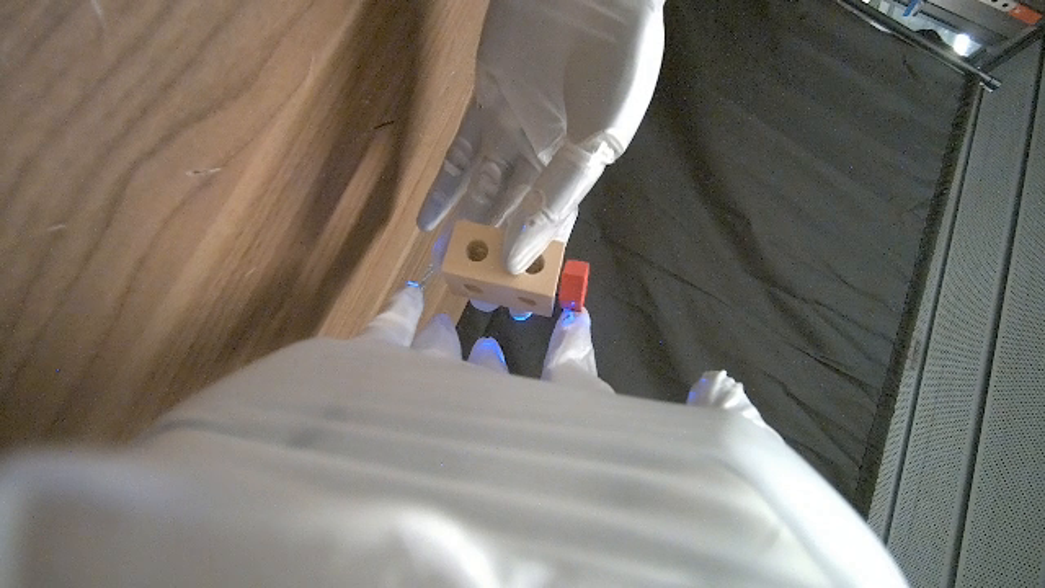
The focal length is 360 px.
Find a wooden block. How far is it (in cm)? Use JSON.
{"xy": [477, 278], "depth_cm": 18.2}
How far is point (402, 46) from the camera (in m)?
0.22
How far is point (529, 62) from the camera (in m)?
0.19
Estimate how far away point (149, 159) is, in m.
0.12
